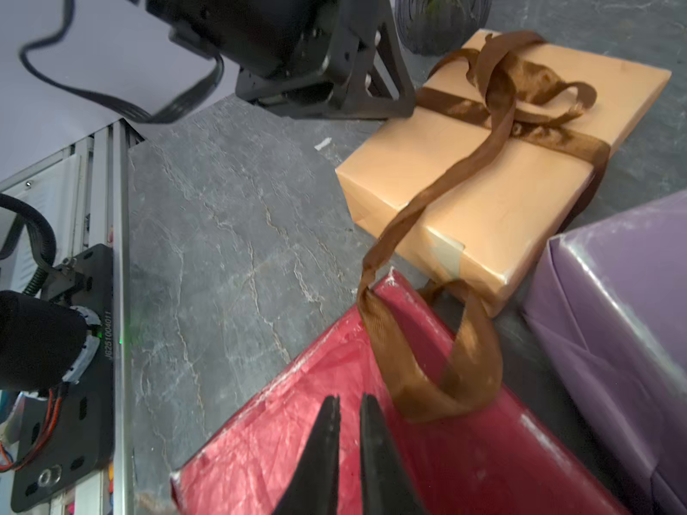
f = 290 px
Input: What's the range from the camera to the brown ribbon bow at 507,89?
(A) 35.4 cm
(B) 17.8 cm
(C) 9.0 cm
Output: (B) 17.8 cm
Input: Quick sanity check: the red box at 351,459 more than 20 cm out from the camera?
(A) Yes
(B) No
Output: (B) No
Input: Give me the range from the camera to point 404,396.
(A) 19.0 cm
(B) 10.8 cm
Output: (B) 10.8 cm
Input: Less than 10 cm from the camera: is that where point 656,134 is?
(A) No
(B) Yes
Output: (A) No
